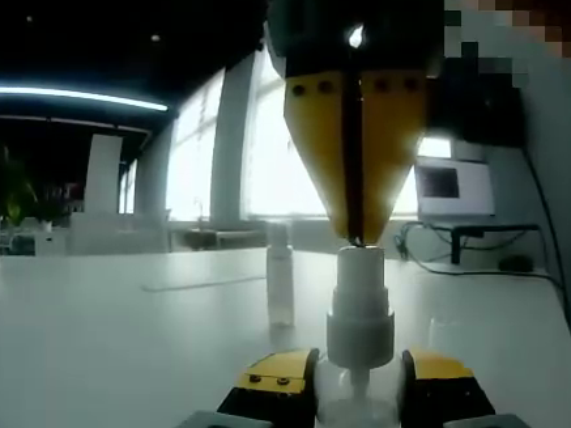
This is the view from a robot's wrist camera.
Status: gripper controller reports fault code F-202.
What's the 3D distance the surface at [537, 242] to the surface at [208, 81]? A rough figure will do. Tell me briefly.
The distance is about 3.9 metres.

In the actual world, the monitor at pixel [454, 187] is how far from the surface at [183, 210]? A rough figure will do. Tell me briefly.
I'd say 3.3 metres.

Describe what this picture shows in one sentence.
Yellow and black robotic grippers are at a clear bottle with a white top on a white table, with another small bottle nearby and bright windows in the background.

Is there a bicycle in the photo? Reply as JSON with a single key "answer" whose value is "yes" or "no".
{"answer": "no"}

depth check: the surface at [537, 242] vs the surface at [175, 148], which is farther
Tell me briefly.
The surface at [175, 148], I'd say.

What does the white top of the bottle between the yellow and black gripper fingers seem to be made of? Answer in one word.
Plastic

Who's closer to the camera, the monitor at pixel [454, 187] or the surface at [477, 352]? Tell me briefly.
Looks like the surface at [477, 352].

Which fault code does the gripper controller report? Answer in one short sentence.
The gripper controller reports fault code F-202.

